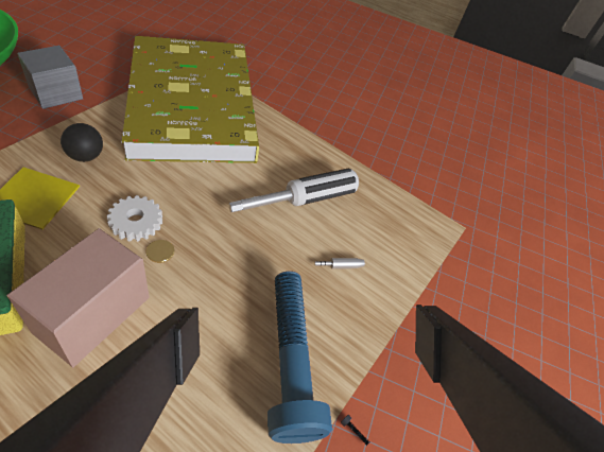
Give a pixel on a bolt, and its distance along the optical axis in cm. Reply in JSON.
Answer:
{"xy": [295, 371], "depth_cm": 27.8}

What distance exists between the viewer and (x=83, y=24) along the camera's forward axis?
1.727 ft

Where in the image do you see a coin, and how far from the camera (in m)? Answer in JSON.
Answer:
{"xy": [159, 250], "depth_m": 0.347}

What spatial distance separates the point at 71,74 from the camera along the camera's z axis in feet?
1.38

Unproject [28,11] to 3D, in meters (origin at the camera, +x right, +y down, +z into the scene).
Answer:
(-0.317, -0.249, 0.525)

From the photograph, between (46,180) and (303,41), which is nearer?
(46,180)

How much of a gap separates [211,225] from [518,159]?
1.155 ft

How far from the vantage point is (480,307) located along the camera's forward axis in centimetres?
37.0

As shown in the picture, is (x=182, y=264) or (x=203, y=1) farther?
(x=203, y=1)

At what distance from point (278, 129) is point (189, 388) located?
0.900ft

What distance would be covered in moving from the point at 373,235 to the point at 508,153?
22.5 centimetres

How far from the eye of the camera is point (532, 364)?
345 millimetres

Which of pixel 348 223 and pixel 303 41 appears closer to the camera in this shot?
pixel 348 223

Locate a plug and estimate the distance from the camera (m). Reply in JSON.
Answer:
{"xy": [343, 262], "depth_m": 0.363}

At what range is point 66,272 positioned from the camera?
26.9 centimetres

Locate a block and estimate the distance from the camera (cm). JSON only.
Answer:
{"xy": [82, 296], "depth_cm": 26.1}

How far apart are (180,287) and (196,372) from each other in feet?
0.22

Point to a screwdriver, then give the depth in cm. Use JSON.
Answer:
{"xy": [306, 190], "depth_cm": 38.7}

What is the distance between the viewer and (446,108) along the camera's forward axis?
548 mm

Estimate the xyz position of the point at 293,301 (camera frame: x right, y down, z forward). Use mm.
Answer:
(-6, 52, 311)

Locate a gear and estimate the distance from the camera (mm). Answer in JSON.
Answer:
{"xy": [135, 227], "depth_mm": 350}

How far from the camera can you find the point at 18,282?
0.981ft

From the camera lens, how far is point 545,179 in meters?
0.49
